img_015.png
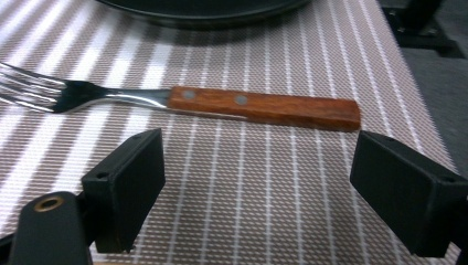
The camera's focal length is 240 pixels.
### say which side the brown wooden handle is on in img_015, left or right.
right

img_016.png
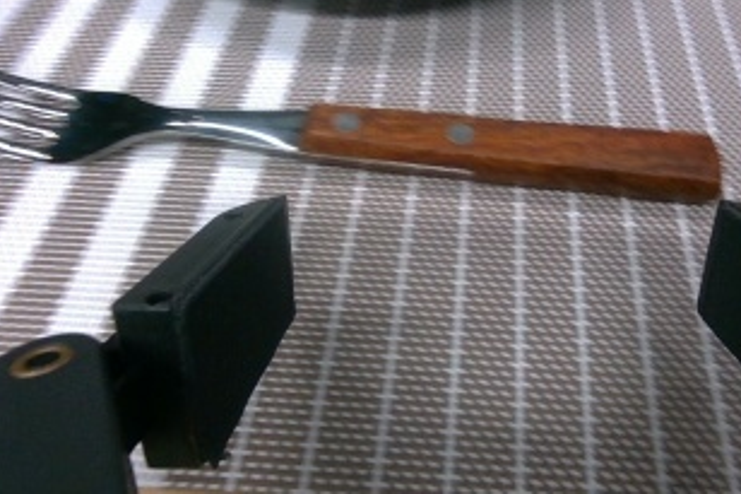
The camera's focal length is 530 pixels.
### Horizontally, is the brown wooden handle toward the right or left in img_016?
right

